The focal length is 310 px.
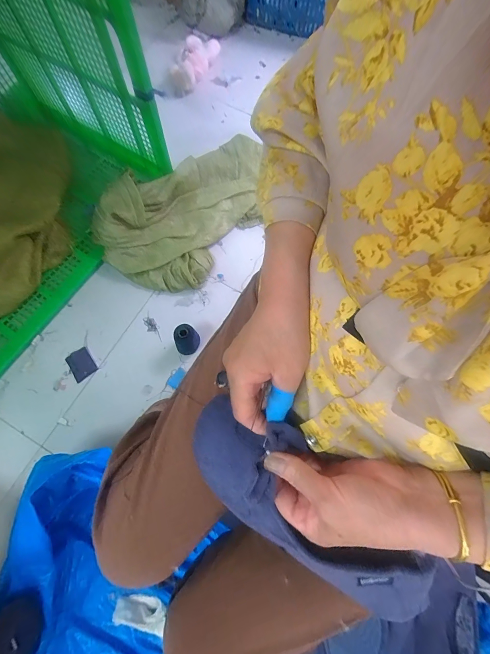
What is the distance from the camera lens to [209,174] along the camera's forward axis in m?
1.007

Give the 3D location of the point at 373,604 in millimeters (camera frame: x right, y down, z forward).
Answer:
(110, 238, 266)

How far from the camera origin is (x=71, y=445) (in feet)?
2.538

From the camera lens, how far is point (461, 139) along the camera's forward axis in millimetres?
146

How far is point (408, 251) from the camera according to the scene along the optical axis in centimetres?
16.9

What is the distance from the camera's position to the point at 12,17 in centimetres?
78.6

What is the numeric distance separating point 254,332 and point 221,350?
0.120m

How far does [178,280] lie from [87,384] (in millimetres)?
368

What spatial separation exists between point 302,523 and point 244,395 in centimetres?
11.6

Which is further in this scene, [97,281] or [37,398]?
[97,281]

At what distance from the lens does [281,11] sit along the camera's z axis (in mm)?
1185

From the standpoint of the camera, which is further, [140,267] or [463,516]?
[140,267]

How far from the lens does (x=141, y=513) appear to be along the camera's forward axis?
1.030ft

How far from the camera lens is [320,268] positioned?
0.860 ft

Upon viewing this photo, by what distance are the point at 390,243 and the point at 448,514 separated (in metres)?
0.194

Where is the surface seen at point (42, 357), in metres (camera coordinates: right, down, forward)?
(-0.551, 0.082, 0.844)

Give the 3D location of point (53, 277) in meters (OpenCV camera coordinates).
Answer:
(-0.556, -0.145, 0.904)

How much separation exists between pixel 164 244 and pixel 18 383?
0.543 metres

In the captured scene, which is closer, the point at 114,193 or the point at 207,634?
the point at 207,634

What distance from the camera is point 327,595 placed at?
0.299 meters

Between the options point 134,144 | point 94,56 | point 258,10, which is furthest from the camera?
point 258,10

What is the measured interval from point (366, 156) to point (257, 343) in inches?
5.78

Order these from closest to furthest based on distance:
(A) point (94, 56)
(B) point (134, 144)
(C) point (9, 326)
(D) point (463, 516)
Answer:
(D) point (463, 516)
(A) point (94, 56)
(C) point (9, 326)
(B) point (134, 144)
